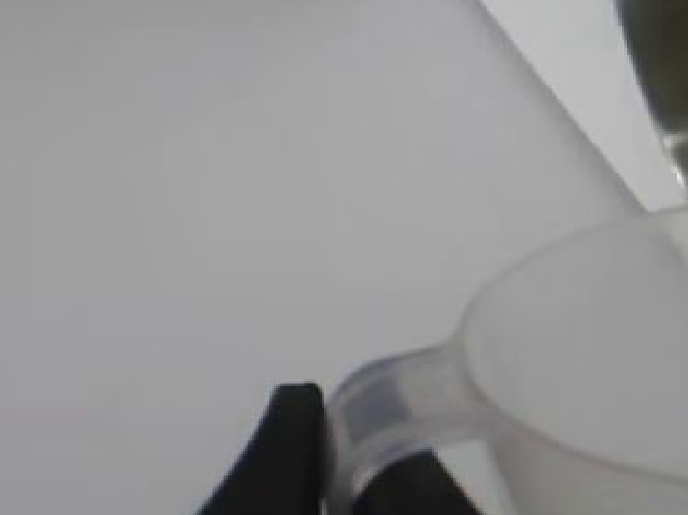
- What's the z-distance of the surface at (252, 113) from the camera in meters? Reply in plain English.
- 0.569 meters, roughly.
- How far is the surface at (407, 488) from where the picture was taken in meters? Reply in plain English.
- The depth is 0.093 meters.
- In terms of distance to the camera, which is greater: the surface at (436, 324) or the surface at (418, 506)? Reply in plain English.
- the surface at (436, 324)
- Is the surface at (76, 107) or the surface at (516, 241) the nearer one? Reply in plain English.
- the surface at (516, 241)
- Could you estimate how far the surface at (67, 392) is from the camera in meters? Reply in plain English.
- The depth is 0.488 meters.
